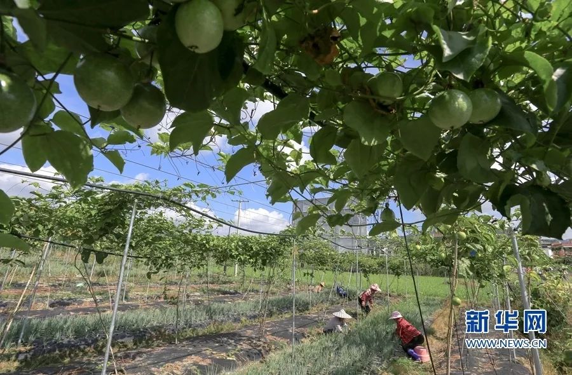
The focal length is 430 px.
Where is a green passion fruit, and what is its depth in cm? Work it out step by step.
Position in the image: (103, 82)
Opposite edges: (77, 63), (128, 101)
Size in the image = √((128 - 77)² + (101 - 63)²) = 64 px
True size ≈ 6.5 cm
Depth = focal length × true size / size in the image = 430 × 6.5 / 64 = 43.7 cm
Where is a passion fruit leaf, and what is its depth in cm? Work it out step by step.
Position in the image: (196, 68)
Opposite edges: (159, 59), (239, 78)
Size in the image = √((239 - 159)² + (78 - 59)²) = 82 px
True size ≈ 8.6 cm
Depth = focal length × true size / size in the image = 430 × 8.6 / 82 = 45.1 cm
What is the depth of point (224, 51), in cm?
45.1
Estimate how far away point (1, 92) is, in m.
0.421
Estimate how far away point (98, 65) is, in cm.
43.8
